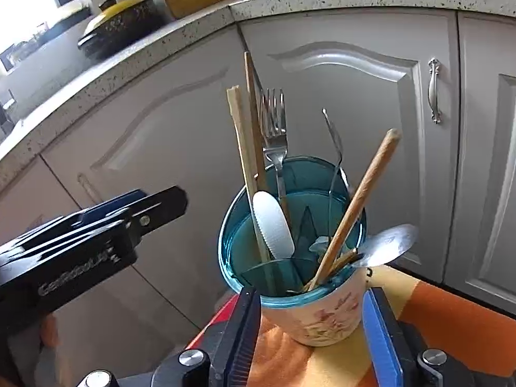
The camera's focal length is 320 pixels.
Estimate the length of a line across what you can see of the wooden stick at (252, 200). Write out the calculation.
Real size ≈ 15.5 cm
Opposite edges: (232, 87), (263, 262)
Apparent size = √((263 - 232)² + (262 - 87)²) = 178 px
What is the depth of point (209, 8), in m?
0.662
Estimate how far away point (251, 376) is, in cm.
29.1
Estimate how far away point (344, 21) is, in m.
0.435
